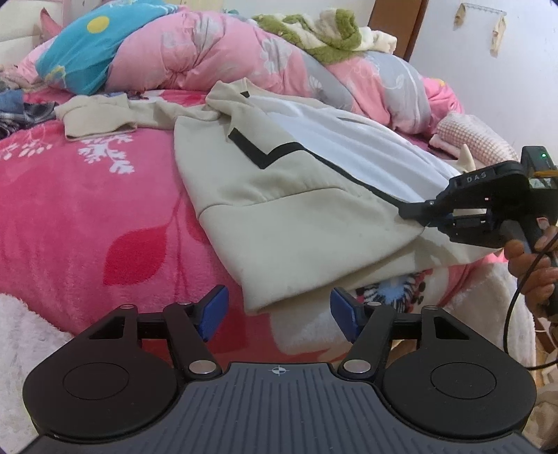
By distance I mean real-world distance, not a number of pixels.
The Euclidean distance from the point at <190, 322> to the point at <268, 153> measures 8 in.
Of the pair the point at <190, 322> and the point at <262, 132>, the one farther out is the point at <262, 132>.
The distance of the point at <262, 132> from the point at <180, 292> is about 8 in.
The point at <420, 368> appears at a camera distance of 2 in.
The distance from the camera to the point at <268, 153> is 10 in.
